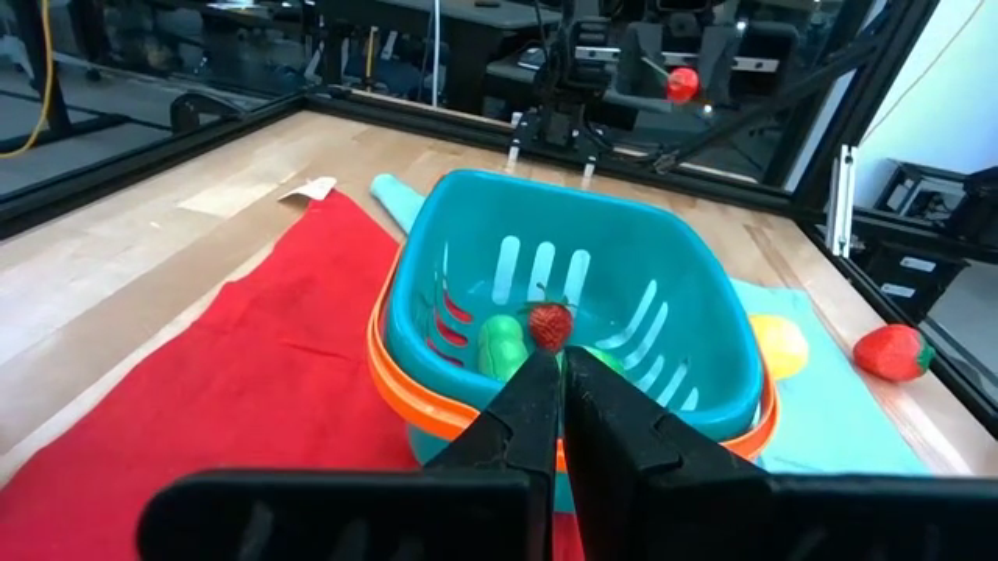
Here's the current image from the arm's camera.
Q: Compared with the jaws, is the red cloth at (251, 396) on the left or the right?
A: left
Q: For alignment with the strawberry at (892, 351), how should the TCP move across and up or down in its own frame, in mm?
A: right: 286 millimetres, then down: 121 millimetres
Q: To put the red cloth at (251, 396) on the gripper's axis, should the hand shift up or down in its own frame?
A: down
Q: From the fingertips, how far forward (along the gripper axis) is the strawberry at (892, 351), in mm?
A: 246 millimetres
